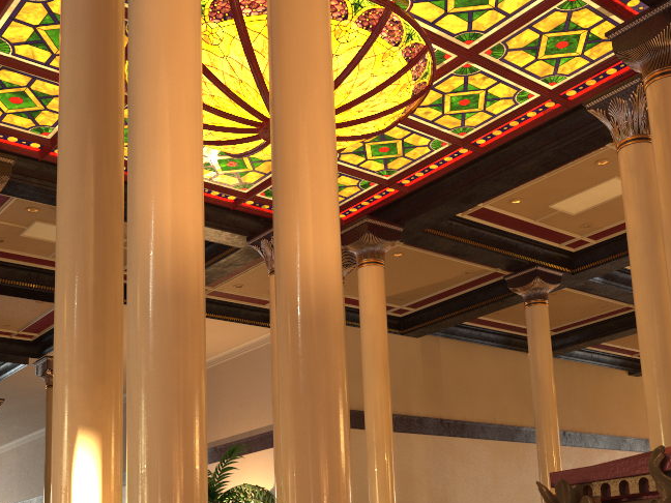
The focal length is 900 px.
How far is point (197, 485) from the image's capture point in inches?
148

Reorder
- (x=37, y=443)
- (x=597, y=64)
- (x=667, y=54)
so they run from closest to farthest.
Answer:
(x=667, y=54)
(x=597, y=64)
(x=37, y=443)

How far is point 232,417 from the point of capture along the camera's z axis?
18.6 meters

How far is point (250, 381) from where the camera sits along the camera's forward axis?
60.2 ft

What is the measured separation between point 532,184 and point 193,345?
8554mm

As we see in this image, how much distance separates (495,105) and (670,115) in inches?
96.7

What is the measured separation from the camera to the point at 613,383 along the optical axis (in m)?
21.2

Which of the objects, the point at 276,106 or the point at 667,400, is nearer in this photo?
the point at 276,106

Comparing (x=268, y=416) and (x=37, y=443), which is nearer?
(x=268, y=416)

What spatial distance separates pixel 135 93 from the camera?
437cm

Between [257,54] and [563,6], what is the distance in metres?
2.72

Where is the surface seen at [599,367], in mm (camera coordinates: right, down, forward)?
(6289, 2740, 21035)

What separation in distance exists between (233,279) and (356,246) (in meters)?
3.34

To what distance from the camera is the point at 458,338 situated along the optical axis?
58.1 feet

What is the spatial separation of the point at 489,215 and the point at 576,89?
3287mm

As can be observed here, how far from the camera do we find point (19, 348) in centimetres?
1715

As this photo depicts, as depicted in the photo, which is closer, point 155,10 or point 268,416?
point 155,10

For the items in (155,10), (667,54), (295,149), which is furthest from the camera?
(667,54)

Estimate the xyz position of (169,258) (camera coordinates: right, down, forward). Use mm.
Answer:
(-731, 37, 4043)

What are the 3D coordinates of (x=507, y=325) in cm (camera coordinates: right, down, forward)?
(349, 149, 1804)

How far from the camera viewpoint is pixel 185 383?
12.7 ft

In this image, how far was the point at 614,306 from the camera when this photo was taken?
1720cm

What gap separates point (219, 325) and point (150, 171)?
43.9 ft
